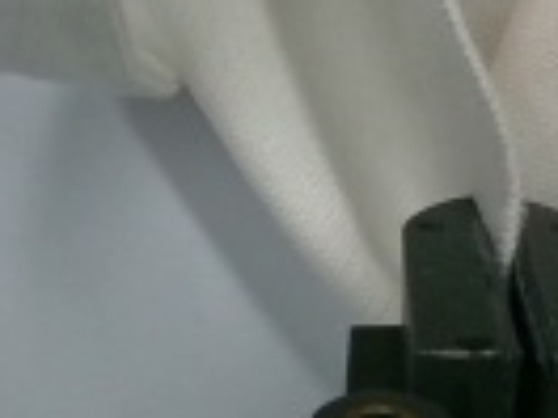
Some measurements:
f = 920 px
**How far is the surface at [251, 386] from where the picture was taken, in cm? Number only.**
13.5

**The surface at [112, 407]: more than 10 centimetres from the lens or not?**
Yes

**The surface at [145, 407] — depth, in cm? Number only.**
13.5

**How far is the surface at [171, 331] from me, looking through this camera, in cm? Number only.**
13.9

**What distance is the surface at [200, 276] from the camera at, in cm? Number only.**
14.3

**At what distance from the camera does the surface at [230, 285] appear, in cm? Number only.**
13.9

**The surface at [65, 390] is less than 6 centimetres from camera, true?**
No

